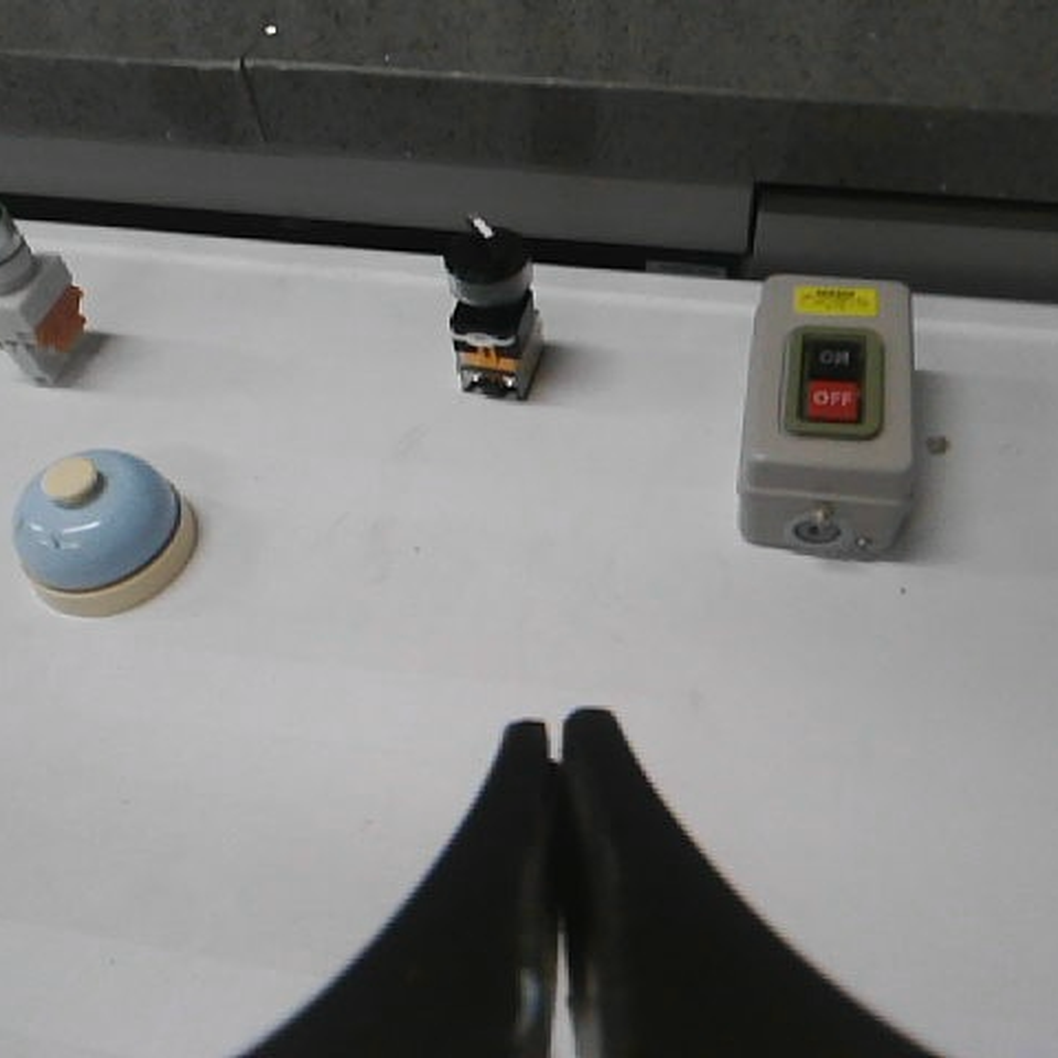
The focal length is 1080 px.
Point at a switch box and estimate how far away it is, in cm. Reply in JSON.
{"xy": [829, 417], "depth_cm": 37.7}
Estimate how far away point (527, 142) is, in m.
0.462
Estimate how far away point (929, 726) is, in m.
0.358
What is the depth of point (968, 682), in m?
0.367
